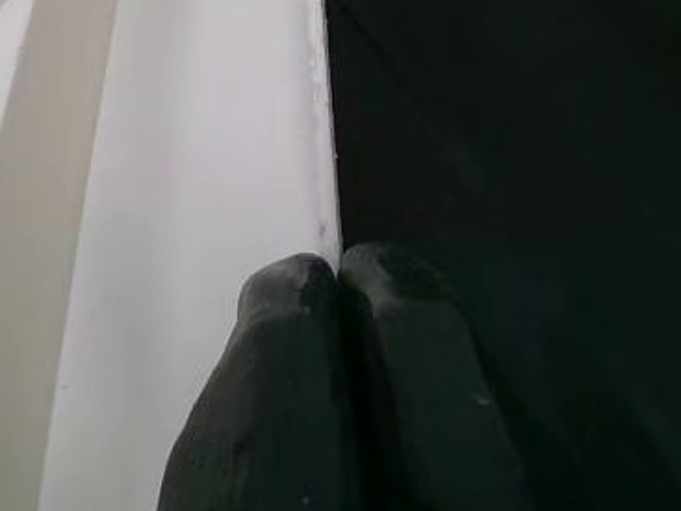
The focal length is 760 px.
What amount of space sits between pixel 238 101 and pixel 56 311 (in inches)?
2.21

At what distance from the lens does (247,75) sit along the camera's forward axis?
0.161 metres

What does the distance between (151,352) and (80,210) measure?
0.035 m

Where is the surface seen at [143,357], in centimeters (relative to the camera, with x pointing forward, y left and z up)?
(13.6, 3.6, -1.8)

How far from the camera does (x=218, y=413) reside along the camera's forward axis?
0.066 metres

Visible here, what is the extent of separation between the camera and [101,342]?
0.454ft

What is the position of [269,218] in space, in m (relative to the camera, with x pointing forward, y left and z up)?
(0.141, 0.013, 0.007)

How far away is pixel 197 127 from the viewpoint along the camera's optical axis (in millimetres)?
155

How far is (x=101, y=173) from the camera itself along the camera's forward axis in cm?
15.3

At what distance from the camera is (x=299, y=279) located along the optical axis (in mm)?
87

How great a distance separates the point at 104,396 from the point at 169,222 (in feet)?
0.117

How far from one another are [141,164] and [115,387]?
0.046 metres

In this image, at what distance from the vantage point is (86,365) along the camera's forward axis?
136 millimetres

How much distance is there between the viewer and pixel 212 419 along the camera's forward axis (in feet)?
0.218

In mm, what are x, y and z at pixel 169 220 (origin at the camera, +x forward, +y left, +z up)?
(147, 34, 7)

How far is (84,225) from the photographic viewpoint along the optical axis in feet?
0.489
